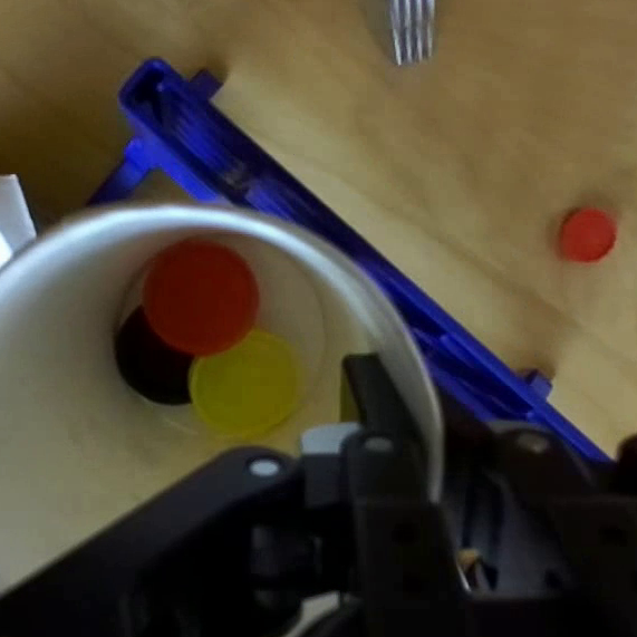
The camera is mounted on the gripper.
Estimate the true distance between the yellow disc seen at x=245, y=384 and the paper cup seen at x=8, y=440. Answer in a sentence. I'd say 68 mm.
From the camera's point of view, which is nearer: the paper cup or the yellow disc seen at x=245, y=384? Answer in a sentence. That's the paper cup.
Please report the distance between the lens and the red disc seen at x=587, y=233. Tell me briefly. 476 mm or so.
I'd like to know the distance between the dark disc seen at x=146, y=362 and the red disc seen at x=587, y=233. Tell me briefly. 341 mm or so.
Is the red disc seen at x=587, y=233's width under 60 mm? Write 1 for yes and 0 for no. 1
